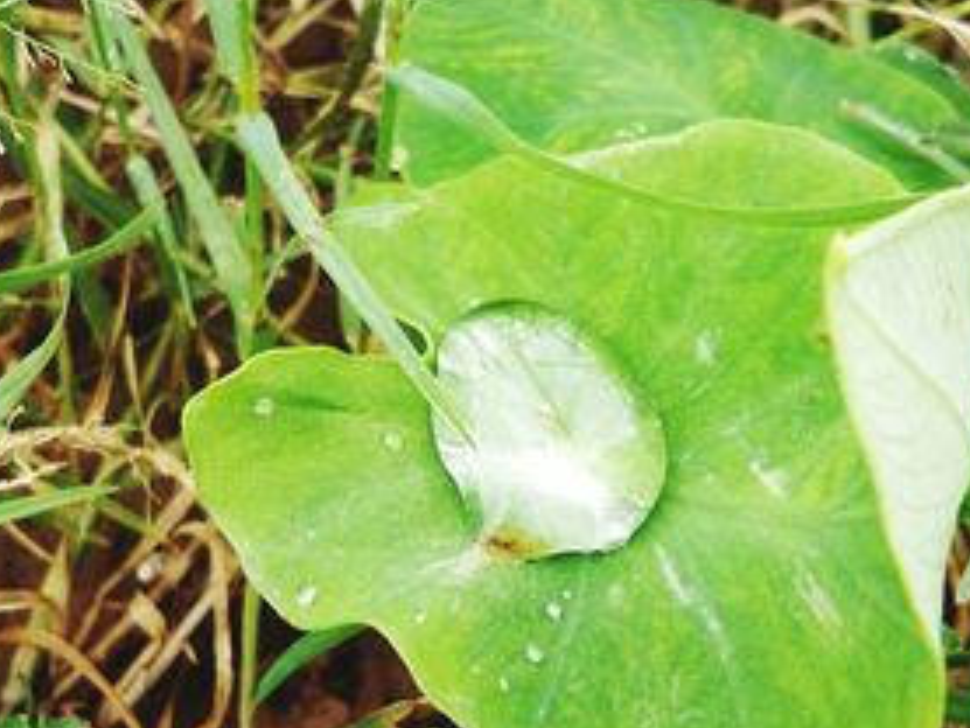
**Question:** Not the length, the width: how wide is the water droplet on leaf at pixel column 544, row 435?
**Answer:** It measures about 0.026 m.

